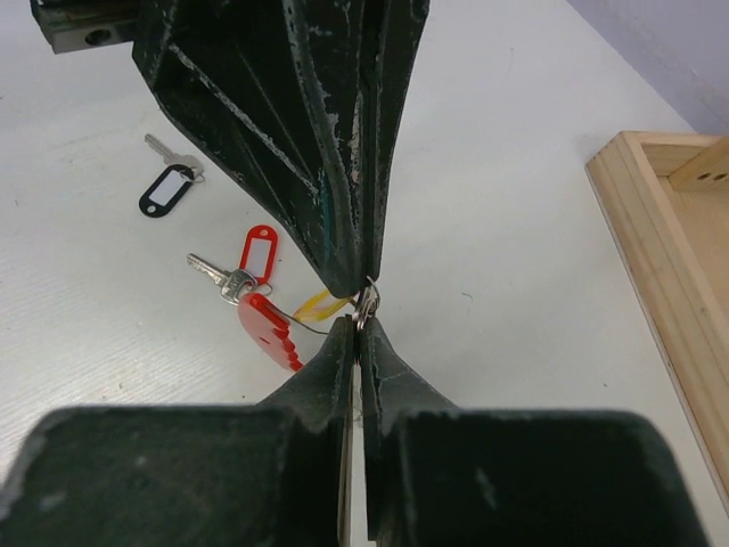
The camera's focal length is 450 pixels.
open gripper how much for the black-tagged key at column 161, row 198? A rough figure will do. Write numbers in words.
two centimetres

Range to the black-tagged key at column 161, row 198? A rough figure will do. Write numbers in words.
thirty-one centimetres

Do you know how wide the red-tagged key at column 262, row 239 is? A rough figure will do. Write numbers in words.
two centimetres

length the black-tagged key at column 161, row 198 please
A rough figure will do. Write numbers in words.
five centimetres

